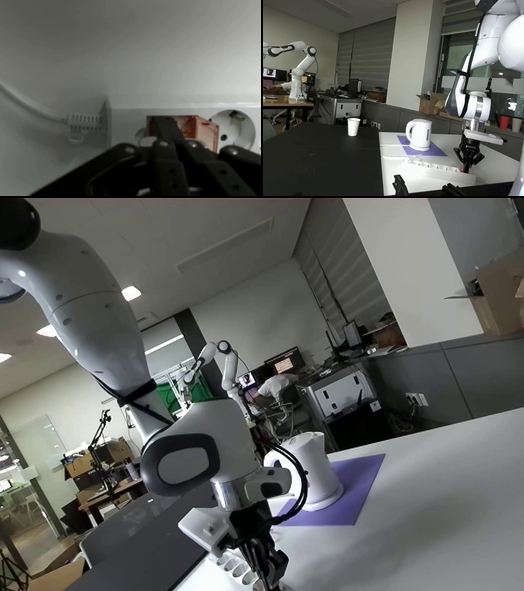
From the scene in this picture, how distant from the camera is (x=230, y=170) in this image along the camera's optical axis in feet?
0.328

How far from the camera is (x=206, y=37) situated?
20.7 centimetres

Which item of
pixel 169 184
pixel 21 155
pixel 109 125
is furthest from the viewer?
pixel 21 155

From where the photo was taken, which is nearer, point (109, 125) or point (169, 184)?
point (169, 184)

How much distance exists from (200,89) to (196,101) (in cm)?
1.0

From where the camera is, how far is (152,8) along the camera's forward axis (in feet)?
0.649

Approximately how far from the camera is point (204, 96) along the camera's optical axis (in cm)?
21.5

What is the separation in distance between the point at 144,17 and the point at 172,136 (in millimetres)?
104

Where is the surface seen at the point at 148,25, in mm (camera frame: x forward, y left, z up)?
(200, -14, 57)

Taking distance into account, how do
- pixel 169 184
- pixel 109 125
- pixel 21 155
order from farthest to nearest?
pixel 21 155
pixel 109 125
pixel 169 184

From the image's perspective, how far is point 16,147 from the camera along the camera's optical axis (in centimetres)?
20.3

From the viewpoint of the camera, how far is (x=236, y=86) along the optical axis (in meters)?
0.217

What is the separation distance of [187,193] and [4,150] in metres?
0.172

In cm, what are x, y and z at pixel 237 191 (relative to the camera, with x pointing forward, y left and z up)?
(8.6, -3.7, -3.2)

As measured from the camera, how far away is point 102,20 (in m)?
0.195

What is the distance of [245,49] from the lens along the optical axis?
8.36 inches

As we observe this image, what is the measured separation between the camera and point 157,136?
0.145 metres

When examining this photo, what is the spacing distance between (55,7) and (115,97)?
8.4 centimetres

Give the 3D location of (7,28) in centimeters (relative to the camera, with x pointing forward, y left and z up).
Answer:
(18.7, 9.4, 5.3)

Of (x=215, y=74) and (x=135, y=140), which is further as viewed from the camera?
(x=215, y=74)

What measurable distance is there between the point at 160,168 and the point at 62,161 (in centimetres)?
13.4

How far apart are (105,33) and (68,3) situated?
35mm

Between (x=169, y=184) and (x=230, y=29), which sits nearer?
(x=169, y=184)
